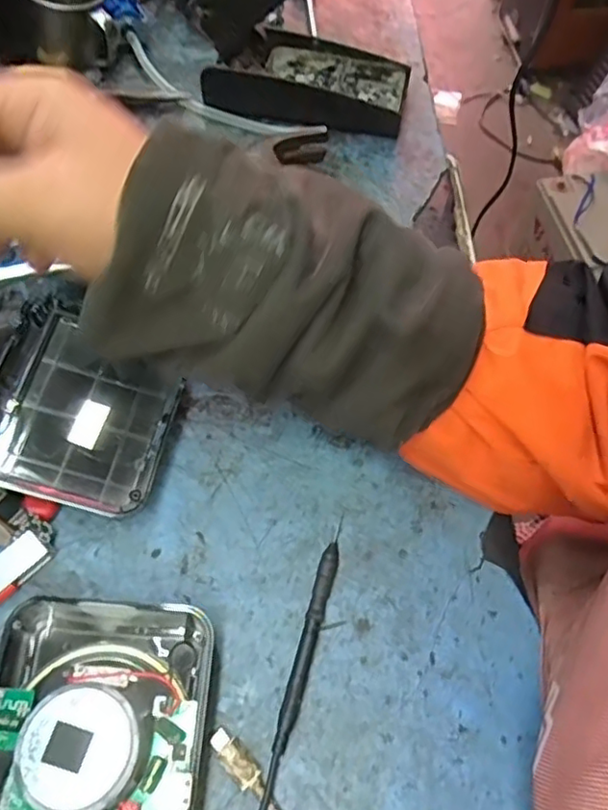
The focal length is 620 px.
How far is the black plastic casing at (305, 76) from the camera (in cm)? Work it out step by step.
Opposite edges: (203, 70), (403, 107)
Actual size ≈ 16.6 cm
Size in the image = sqrt((403 - 203)^2 + (107 - 70)^2) = 203 px
Depth = focal length * actual size / size in the image = 620 * 16.6 / 203 = 50.7 cm
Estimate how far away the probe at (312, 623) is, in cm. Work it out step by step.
Opposite edges: (341, 517), (278, 757)
Actual size ≈ 12.3 cm
Size in the image = sqrt((341 - 278)^2 + (757 - 517)^2) = 248 px
Depth = focal length * actual size / size in the image = 620 * 12.3 / 248 = 30.8 cm
